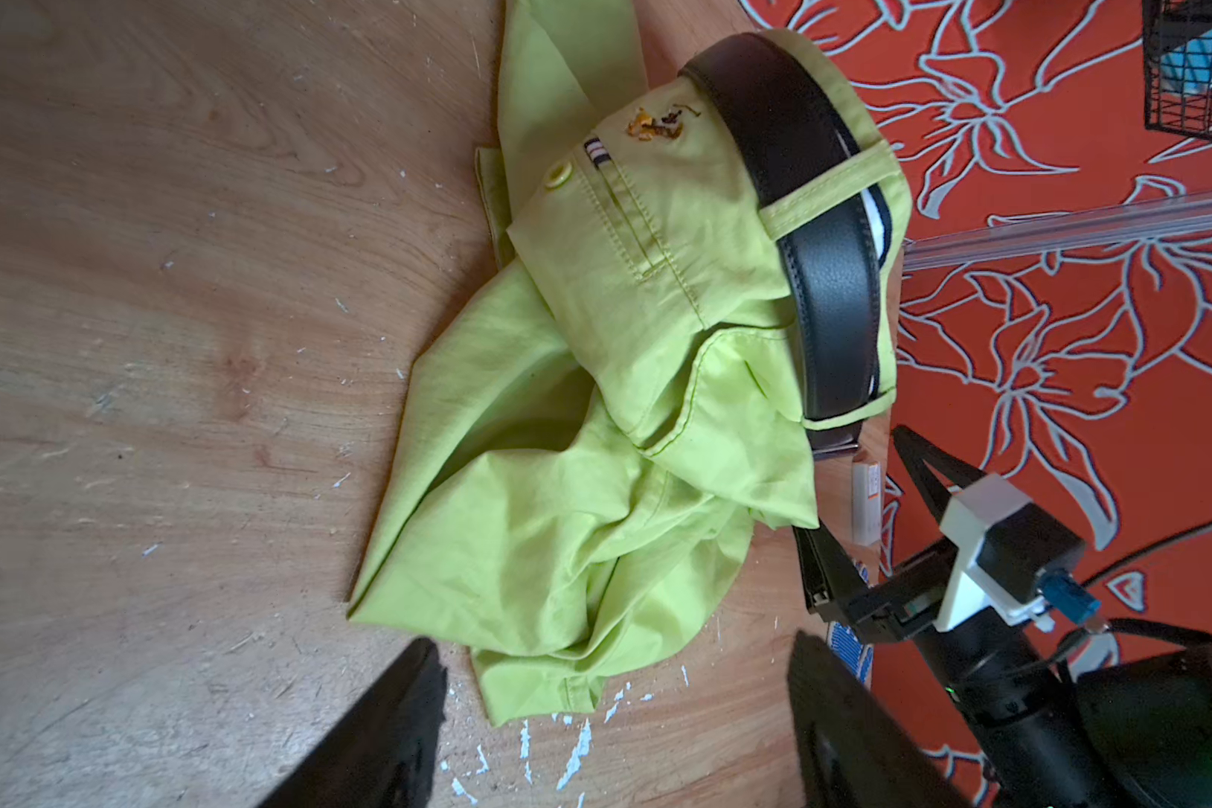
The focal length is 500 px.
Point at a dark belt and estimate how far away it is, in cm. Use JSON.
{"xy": [792, 138], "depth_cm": 21.6}
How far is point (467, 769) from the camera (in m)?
0.270
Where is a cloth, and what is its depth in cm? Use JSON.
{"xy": [604, 444], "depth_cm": 26.3}
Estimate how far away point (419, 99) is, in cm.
25.8
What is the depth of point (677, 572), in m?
0.339
